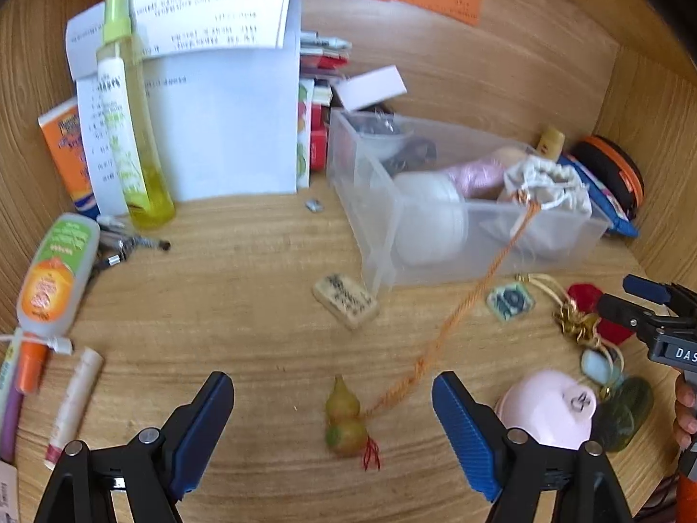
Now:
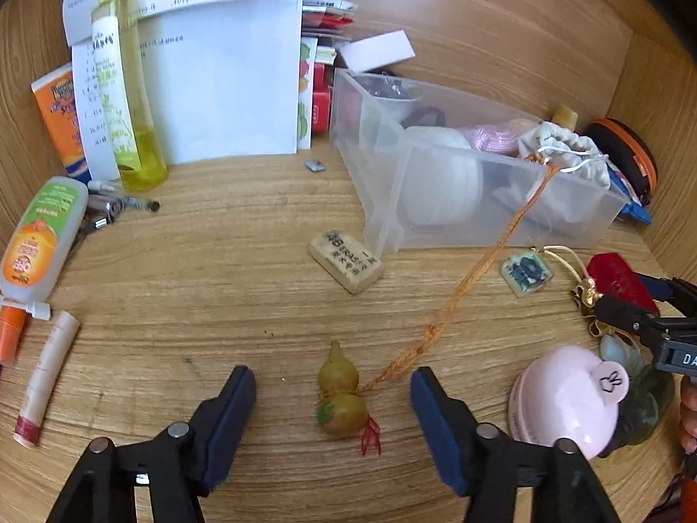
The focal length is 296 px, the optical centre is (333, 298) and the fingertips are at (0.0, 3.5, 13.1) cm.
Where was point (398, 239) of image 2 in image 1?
[392, 279]
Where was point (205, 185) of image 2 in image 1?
[212, 225]
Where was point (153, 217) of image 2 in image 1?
[165, 257]
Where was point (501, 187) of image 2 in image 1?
[488, 220]
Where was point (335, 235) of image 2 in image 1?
[335, 277]
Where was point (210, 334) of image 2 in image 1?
[228, 369]
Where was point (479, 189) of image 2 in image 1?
[465, 232]
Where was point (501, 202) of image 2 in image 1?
[489, 233]
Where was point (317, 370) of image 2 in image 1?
[324, 399]
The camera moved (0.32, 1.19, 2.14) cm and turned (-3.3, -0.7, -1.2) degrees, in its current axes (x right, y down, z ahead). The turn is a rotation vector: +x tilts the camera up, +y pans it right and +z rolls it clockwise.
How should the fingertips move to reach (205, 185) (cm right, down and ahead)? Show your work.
Match in image 1: (212, 225)
Lens distortion: too large to triangulate
Depth by eye ≈ 20.7 cm
Right of the camera ≈ -10.2 cm
Down from the camera ≈ -9.0 cm
From the fingertips = (right, down, depth) - fingertips = (-10.2, -9.0, 20.7) - (0.0, 3.5, 13.1) = (-10.2, -12.5, 7.6) cm
Between the fingers? no
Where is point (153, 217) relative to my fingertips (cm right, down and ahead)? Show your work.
Match in image 1: (165, 257)
Lens distortion: too large to triangulate
Depth by eye ≈ 18.2 cm
Right of the camera ≈ -13.3 cm
Down from the camera ≈ -5.9 cm
From the fingertips = (right, down, depth) - fingertips = (-13.3, -5.9, 18.2) - (0.0, 3.5, 13.1) = (-13.3, -9.4, 5.1) cm
Between the fingers? no
